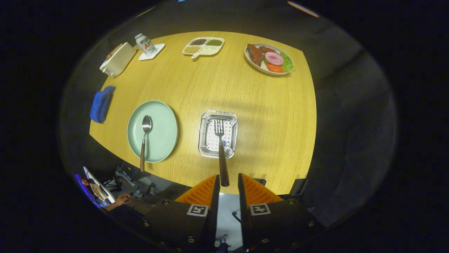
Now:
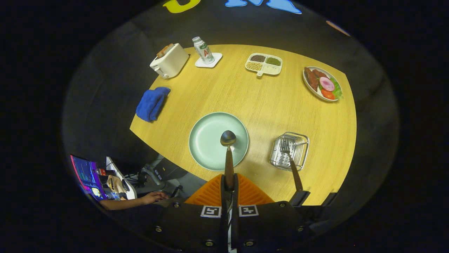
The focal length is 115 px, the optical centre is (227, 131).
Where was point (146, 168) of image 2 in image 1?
[118, 172]
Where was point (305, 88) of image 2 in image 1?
[246, 64]
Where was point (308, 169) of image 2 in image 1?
[257, 153]
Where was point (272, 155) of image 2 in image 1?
[206, 139]
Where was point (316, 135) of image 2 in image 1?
[260, 112]
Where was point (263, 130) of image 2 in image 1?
[195, 113]
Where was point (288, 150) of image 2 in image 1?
[222, 133]
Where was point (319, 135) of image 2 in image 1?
[264, 112]
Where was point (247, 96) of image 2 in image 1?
[179, 80]
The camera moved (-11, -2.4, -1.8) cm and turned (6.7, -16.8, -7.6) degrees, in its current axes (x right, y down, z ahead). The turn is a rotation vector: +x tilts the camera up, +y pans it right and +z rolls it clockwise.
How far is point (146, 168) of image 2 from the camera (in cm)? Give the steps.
Match in image 1: (118, 172)
Lens distortion: too large to triangulate
Depth: about 122.0 cm
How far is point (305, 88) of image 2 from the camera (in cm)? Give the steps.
Match in image 1: (246, 64)
Lens distortion: too large to triangulate
Depth: about 36.7 cm
